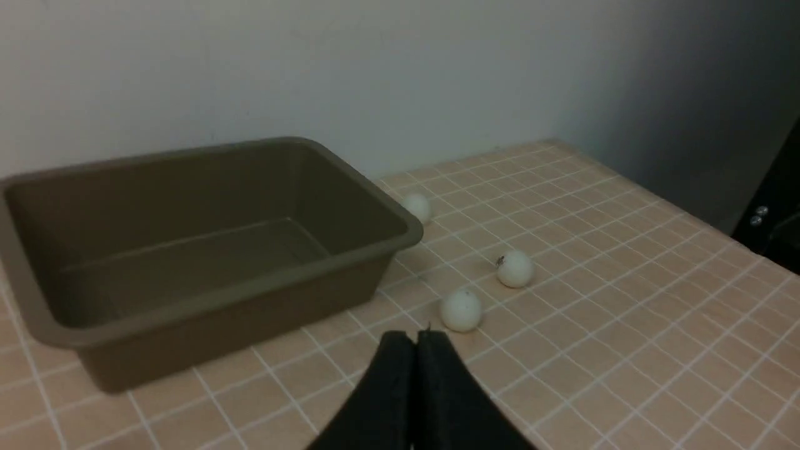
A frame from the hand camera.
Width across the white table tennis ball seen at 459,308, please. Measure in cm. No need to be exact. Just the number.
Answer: 4
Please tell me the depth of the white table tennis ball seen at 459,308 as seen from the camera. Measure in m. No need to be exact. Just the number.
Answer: 0.53
